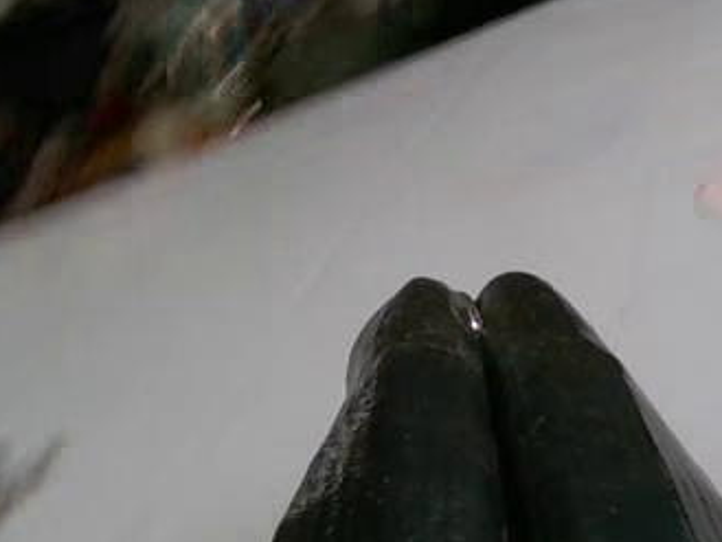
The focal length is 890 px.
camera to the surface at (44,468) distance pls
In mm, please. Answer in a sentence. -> The estimated depth of the surface at (44,468) from the camera is 244 mm.
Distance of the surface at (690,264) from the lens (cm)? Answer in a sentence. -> The z-distance from the camera to the surface at (690,264) is 25.5 cm.
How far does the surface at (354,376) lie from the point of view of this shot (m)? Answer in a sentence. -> Looking through the camera, the surface at (354,376) is about 0.080 m away.
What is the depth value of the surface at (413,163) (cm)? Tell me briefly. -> The surface at (413,163) is at a depth of 40.5 cm.
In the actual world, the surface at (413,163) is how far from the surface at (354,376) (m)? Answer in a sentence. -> In the real scene, the surface at (413,163) and the surface at (354,376) are separated by 0.331 m, point to point.
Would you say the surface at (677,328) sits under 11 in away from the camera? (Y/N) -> Y
